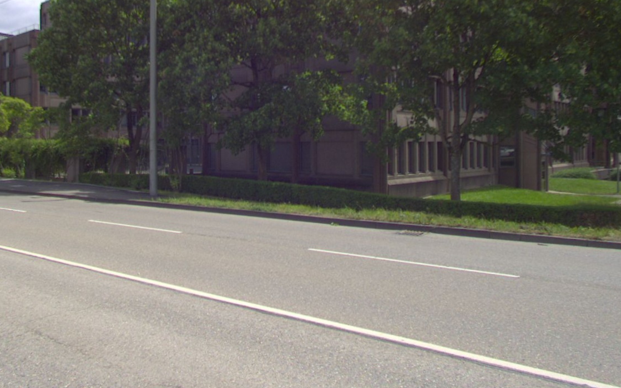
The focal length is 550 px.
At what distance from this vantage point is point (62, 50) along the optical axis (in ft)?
75.0

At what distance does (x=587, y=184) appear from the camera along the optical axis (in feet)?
148

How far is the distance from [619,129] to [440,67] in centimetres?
494

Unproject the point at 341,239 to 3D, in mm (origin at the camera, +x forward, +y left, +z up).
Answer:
(10226, -523, -779)

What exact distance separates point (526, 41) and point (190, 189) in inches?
554

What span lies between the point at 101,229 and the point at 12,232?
1.69 m

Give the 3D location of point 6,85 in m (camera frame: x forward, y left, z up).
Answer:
(53.57, 31.66, 10.92)

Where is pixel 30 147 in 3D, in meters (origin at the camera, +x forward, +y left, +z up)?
(30.27, 16.27, 2.54)

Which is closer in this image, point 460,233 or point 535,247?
point 535,247

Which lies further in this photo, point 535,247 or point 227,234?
point 227,234

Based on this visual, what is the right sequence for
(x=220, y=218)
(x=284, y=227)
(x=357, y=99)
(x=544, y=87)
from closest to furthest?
(x=284, y=227) < (x=220, y=218) < (x=544, y=87) < (x=357, y=99)

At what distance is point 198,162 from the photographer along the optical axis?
3543 cm

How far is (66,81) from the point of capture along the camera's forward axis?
23.0 m

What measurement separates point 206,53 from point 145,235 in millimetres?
10329

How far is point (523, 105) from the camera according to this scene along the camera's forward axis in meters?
19.1

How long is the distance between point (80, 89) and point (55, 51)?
225cm

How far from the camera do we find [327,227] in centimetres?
1202

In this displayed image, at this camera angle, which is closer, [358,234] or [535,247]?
[535,247]

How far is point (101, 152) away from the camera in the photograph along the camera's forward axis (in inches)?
1146

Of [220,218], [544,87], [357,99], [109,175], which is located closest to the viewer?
[220,218]

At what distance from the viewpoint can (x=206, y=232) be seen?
10886 millimetres

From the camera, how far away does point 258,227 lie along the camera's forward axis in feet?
38.6

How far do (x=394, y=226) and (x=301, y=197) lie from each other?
8.88 metres
